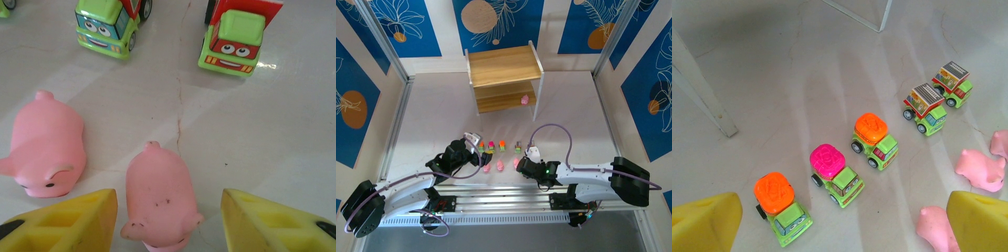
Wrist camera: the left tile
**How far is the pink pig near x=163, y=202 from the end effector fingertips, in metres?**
0.012 metres.

